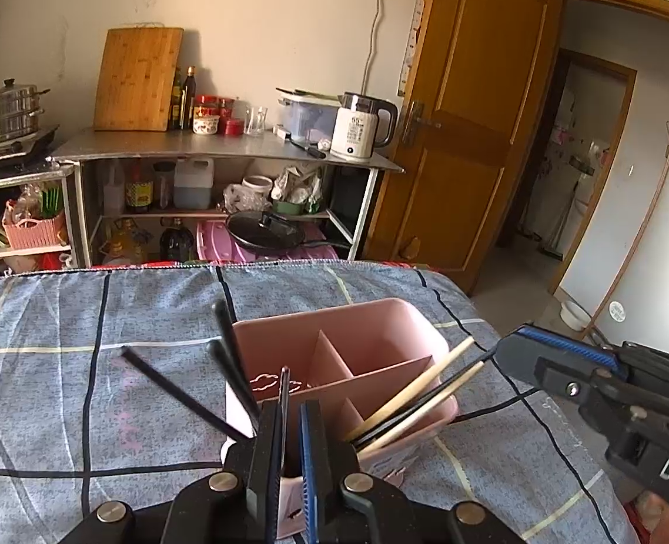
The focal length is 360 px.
Q1. I'd like to know which is nearer the camera: the point at (286,414) or the point at (46,399).
A1. point at (286,414)

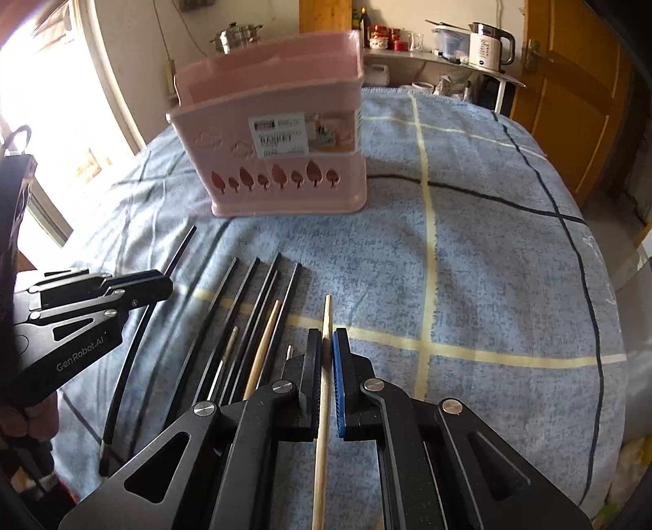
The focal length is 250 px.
Q2. I'd like to know which is nearer the camera: the point at (285,124) or the point at (230,242).
A2. point at (285,124)

